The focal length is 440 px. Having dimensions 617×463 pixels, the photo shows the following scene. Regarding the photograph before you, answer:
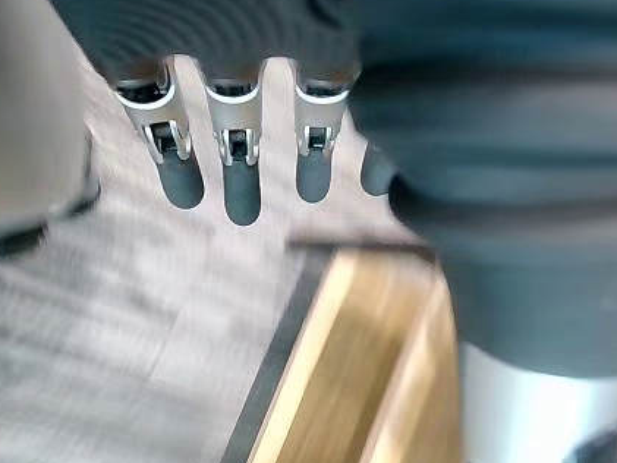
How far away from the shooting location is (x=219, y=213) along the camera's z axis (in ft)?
1.856

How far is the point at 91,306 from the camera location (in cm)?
48.5

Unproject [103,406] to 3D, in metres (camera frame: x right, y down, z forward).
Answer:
(-0.244, 0.207, 0.490)

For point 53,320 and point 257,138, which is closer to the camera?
point 257,138

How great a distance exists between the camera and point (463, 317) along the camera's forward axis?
6.5cm

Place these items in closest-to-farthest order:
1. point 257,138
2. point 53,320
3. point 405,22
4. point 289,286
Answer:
point 405,22, point 257,138, point 53,320, point 289,286

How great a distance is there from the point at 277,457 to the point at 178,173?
443mm

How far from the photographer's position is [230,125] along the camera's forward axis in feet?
0.465

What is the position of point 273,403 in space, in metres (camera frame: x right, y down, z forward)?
(-0.042, 0.205, 0.508)

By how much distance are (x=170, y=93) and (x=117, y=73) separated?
0.119 feet

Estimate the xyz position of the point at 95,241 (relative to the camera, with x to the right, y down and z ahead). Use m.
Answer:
(-0.243, 0.010, 0.487)

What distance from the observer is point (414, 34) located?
49 mm

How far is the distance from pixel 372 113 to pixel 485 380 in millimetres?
43

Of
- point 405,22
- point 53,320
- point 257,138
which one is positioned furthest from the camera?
point 53,320

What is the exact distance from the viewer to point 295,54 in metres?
0.076

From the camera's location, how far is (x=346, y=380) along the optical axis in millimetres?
530

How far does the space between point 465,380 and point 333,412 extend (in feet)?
1.604

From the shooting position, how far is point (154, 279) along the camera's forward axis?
522mm

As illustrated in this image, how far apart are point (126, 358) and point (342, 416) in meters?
0.271

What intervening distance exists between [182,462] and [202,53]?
0.583 m

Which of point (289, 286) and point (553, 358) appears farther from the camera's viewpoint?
point (289, 286)

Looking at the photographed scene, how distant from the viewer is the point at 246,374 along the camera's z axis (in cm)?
58.6

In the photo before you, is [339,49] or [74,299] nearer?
[339,49]
